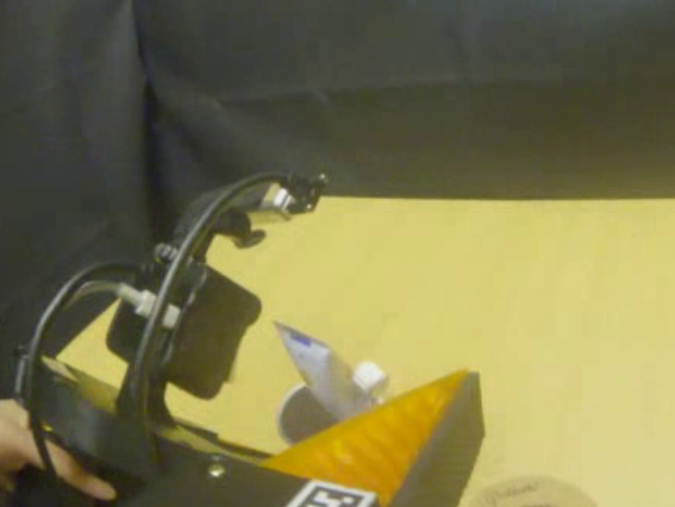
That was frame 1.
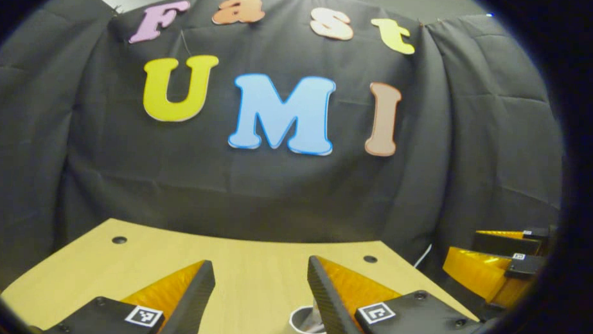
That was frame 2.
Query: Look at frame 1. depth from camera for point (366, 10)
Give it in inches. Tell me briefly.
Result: The camera is 25.6 inches from point (366, 10).
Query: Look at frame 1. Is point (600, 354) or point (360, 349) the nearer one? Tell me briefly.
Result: That's point (600, 354).
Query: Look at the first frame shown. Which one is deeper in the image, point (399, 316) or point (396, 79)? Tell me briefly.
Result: Point (396, 79) is further away.
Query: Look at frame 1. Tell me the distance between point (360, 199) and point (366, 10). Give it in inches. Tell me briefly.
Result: I'd say 12.4 inches.
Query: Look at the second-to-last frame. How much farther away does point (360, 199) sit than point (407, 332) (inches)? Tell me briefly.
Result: 11.2 inches.
